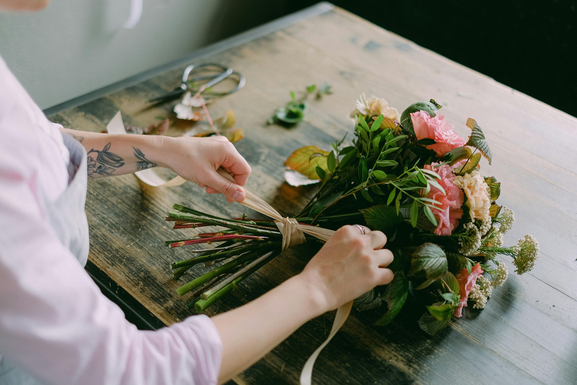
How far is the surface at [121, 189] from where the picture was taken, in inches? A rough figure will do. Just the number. 27
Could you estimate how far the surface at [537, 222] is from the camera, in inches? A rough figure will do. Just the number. 27
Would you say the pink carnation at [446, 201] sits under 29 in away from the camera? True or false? True.
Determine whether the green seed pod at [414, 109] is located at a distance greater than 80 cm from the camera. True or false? False.
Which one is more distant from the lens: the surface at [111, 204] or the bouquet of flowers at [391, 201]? surface at [111, 204]
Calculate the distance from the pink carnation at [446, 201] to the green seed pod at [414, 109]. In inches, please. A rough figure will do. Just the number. 5
